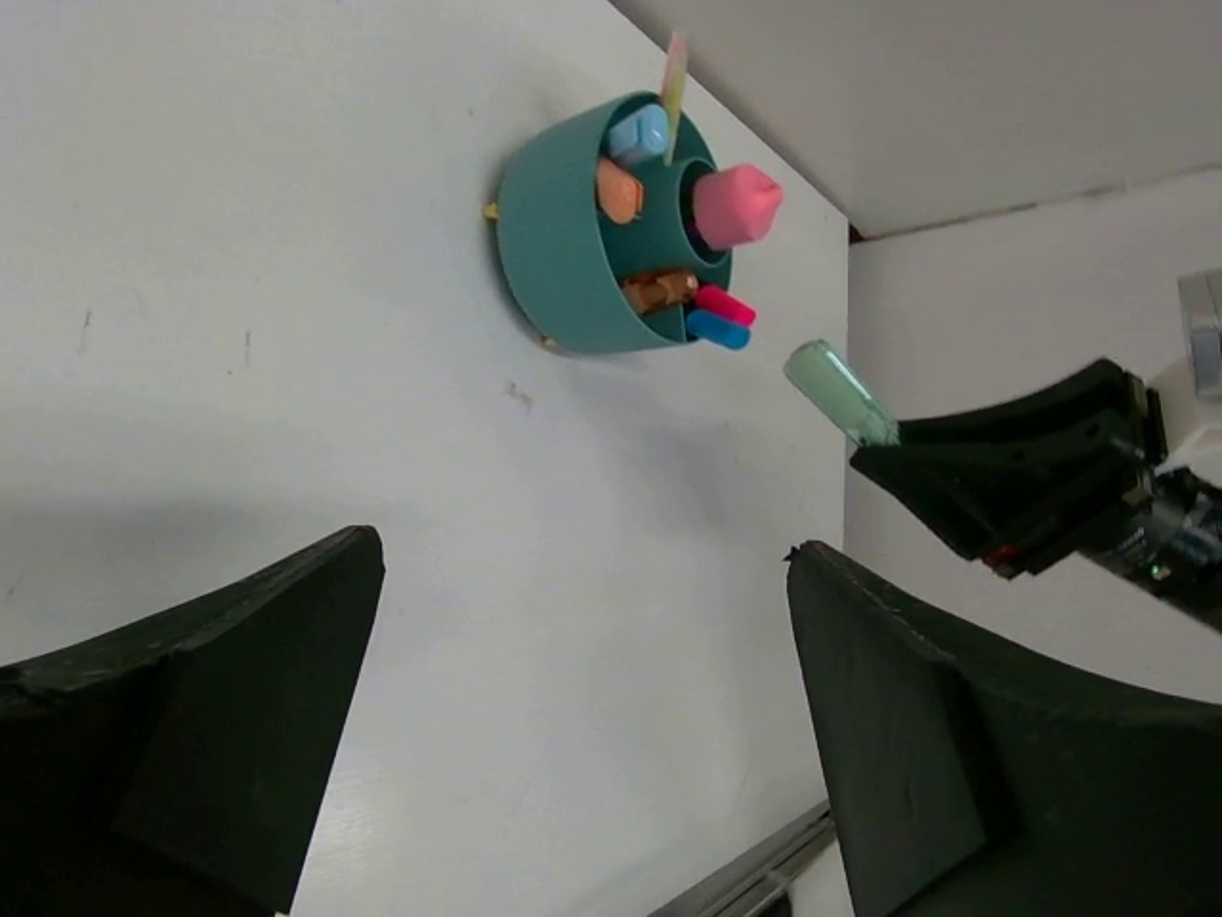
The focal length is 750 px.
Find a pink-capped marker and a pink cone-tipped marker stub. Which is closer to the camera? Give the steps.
Pink-capped marker: pixel (715, 300), depth ≈ 47.1 cm
Pink cone-tipped marker stub: pixel (736, 201), depth ≈ 40.2 cm
Compare the depths: 40.2 < 47.1
Closer to the camera: pink cone-tipped marker stub
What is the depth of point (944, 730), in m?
0.079
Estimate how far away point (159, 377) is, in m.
0.314
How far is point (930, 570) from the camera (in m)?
0.887
